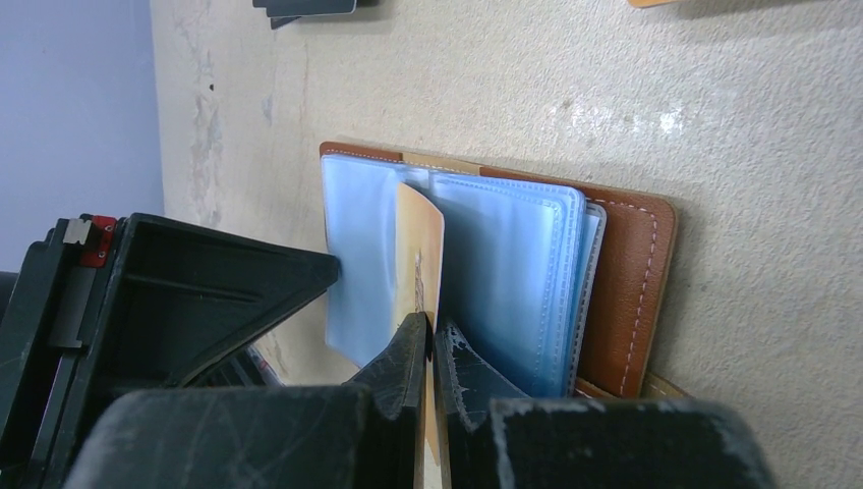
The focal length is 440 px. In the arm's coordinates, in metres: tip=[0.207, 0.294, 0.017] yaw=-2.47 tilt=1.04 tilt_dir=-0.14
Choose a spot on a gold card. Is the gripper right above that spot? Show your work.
Gold card: pixel (419, 254)
Spot straight below the gripper: (464, 320)
Gap right in the picture ≈ -0.006 m
Gap up in the picture ≈ 0.025 m
Picture right, in the arm's axes = (cos(yaw), sin(yaw)) = (cos(-2.47), sin(-2.47)) = (-0.783, -0.622)
Picture up, in the arm's axes = (-sin(yaw), cos(yaw)) = (0.622, -0.783)
Move = gap right · picture right + gap up · picture up = -0.006 · (-0.783, -0.622) + 0.025 · (0.622, -0.783) = (0.020, -0.016) m
Target = tip + move = (0.207, 0.294) + (0.020, -0.016) = (0.227, 0.278) m
Distance to move = √(0.020² + (-0.016)²) = 0.026 m
Lined up (within 0.02 m)? 0.026 ≥ 0.02, so no
